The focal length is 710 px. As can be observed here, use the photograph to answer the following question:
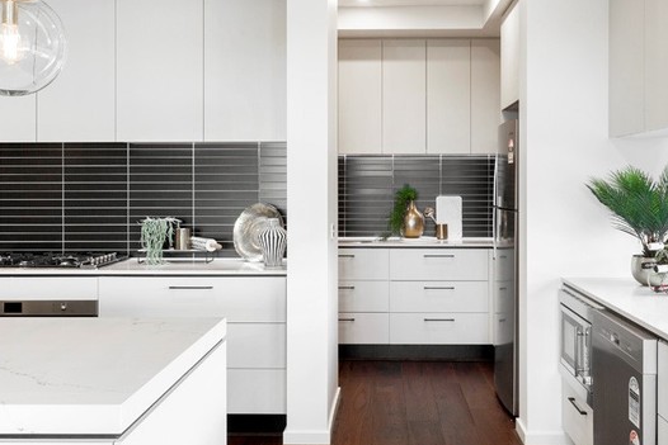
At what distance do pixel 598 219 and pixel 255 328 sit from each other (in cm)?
178

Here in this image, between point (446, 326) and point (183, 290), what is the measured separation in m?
2.21

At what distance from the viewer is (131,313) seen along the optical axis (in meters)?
3.63

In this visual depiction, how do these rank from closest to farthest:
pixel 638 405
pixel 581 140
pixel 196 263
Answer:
1. pixel 638 405
2. pixel 581 140
3. pixel 196 263

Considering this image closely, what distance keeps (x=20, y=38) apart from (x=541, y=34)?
233 centimetres

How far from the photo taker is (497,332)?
4204 millimetres

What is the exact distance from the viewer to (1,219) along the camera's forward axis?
431 centimetres

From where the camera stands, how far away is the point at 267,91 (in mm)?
3825

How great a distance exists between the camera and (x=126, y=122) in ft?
12.7

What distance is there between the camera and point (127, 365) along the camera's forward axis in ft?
5.58

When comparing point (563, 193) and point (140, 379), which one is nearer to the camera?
point (140, 379)

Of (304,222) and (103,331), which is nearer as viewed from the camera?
(103,331)

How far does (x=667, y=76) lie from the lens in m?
2.67

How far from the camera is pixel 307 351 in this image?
3555 millimetres

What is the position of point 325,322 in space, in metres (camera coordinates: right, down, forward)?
(-0.04, 0.49, 3.55)

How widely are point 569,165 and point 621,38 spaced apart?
63cm

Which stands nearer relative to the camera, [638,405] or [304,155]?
[638,405]

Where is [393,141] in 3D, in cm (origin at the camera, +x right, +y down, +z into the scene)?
(46, -63, 544)

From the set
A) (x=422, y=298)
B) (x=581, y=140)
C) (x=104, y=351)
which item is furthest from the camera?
(x=422, y=298)

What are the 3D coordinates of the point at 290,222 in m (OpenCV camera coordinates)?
(-0.21, 0.00, 3.53)

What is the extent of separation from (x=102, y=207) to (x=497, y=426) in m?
2.58

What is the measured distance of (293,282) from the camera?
3.53 m

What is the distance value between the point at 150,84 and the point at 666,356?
2.87 meters
